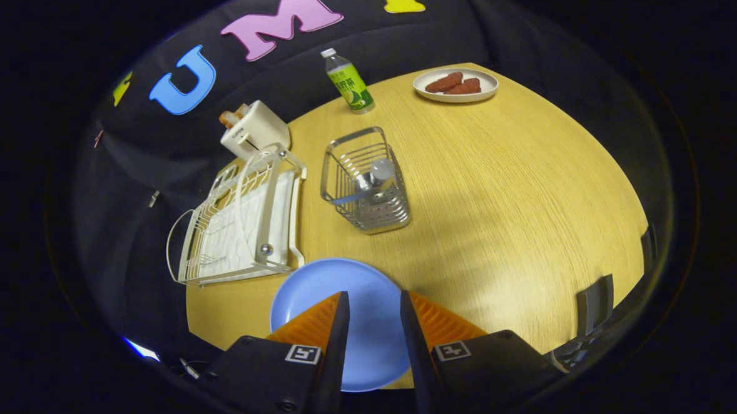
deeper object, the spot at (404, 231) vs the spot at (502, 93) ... The spot at (502, 93)
